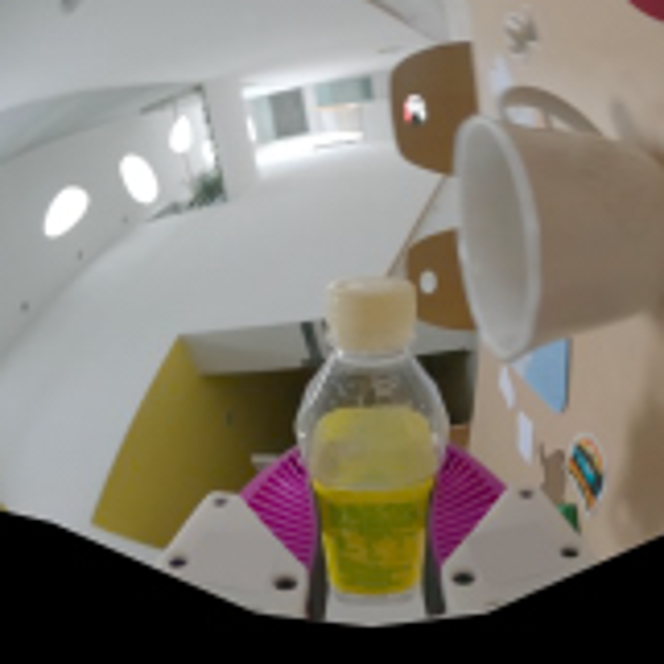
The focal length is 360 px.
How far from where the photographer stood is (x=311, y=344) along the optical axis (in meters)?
3.919

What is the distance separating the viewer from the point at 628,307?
4.38 inches

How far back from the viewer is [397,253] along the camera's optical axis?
4.193 m

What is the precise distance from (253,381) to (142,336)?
82.78 inches

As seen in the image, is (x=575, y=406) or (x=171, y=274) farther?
(x=171, y=274)

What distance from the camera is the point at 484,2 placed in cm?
22.3

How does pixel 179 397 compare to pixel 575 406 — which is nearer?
pixel 575 406

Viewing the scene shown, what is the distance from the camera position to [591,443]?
0.206 m

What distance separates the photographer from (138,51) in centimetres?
255.8

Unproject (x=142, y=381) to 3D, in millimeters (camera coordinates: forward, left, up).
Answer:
(3423, 2019, -556)

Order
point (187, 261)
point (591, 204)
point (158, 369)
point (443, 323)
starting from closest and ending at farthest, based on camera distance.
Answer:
point (591, 204), point (443, 323), point (158, 369), point (187, 261)

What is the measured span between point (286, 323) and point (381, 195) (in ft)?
9.789

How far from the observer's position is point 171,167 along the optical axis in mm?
7123

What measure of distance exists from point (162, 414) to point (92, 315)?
2590 millimetres

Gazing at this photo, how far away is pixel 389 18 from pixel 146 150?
6215 millimetres

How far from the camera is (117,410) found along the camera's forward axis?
10.299ft

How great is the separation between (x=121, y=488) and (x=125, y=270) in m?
4.407

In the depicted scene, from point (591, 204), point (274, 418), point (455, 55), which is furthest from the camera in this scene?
point (274, 418)

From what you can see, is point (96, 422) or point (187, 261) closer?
point (96, 422)

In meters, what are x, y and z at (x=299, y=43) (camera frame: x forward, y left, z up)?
(4.006, 0.625, 4.161)

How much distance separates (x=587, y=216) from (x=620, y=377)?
0.450 feet

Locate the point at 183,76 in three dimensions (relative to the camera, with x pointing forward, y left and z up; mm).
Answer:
(4378, 2580, 4022)

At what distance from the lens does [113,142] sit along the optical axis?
642.0cm
